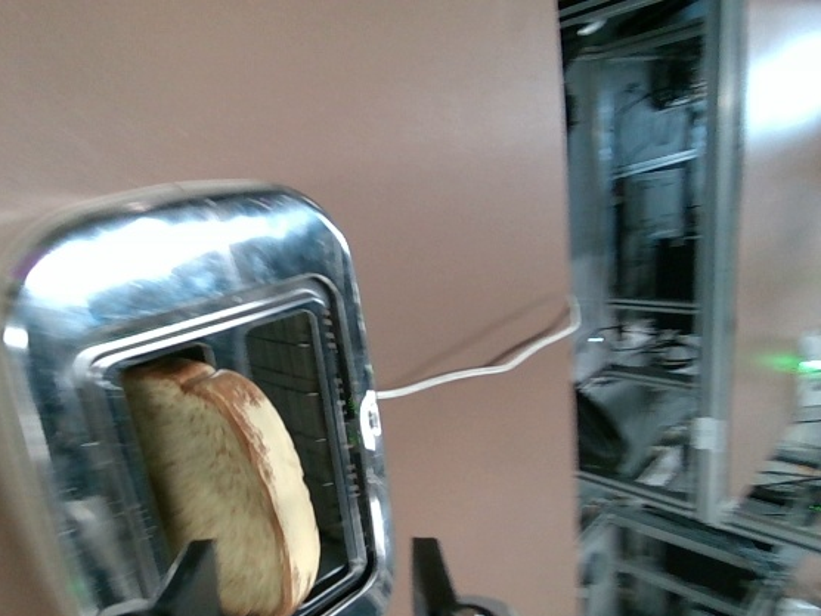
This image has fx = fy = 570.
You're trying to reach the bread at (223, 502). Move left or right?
Confirmed: left.
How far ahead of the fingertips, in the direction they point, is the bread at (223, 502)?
Close to 42 millimeters.
